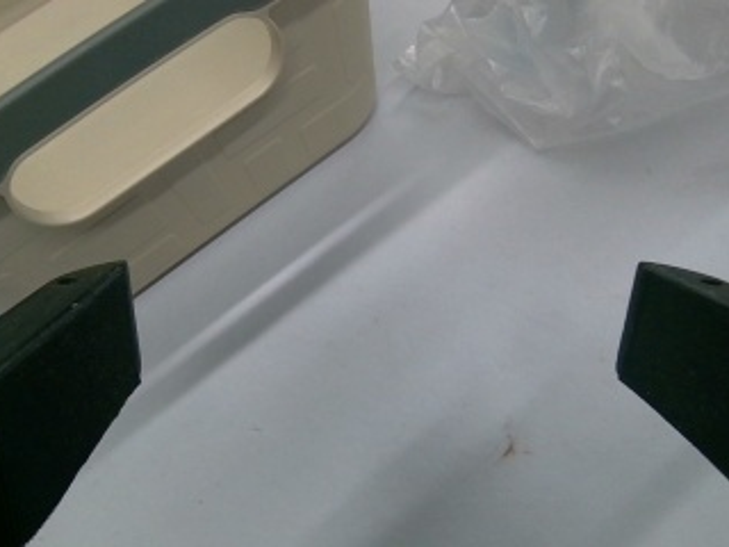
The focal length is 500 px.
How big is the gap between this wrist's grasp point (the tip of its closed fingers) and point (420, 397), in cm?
6.5

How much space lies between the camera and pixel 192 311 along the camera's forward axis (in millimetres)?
182

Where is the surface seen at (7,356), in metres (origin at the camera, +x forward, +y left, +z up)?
(0.059, 0.044, -0.010)

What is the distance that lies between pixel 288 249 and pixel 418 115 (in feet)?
0.26

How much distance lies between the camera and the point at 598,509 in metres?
0.13

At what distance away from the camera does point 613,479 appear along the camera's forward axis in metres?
0.14

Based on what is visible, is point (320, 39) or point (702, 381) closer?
point (702, 381)

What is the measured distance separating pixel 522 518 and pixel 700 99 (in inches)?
6.26

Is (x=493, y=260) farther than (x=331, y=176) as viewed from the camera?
No

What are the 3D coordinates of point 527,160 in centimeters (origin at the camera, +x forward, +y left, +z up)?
(18.5, -6.0, 4.2)

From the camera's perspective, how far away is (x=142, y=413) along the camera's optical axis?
6.61 inches

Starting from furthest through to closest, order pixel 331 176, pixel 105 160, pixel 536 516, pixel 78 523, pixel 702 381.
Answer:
pixel 105 160 > pixel 331 176 > pixel 78 523 > pixel 536 516 > pixel 702 381

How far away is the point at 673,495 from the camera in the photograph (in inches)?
5.15

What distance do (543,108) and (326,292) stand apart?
0.11 metres

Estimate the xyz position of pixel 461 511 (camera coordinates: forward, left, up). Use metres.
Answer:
(0.138, -0.027, -0.066)

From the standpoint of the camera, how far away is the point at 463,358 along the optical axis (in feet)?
0.51

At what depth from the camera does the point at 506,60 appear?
0.670 feet

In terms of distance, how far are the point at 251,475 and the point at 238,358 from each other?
0.04 metres

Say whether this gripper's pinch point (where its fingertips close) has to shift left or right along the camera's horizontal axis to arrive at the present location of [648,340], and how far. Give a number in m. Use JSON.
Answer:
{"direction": "right", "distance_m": 0.050}

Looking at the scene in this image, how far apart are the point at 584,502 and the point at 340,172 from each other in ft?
0.46

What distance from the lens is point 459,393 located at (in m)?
0.15

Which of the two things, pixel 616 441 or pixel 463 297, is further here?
pixel 463 297

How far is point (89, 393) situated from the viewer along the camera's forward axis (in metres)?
0.07

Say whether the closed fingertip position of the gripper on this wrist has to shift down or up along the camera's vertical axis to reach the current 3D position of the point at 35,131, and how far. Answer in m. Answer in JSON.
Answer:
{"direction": "up", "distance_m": 0.030}

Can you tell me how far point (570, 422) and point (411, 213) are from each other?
8.8 cm

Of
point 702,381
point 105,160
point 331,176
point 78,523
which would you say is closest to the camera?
point 702,381

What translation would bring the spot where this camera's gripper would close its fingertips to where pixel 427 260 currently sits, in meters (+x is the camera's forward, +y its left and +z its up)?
(0.067, -0.022, 0.000)
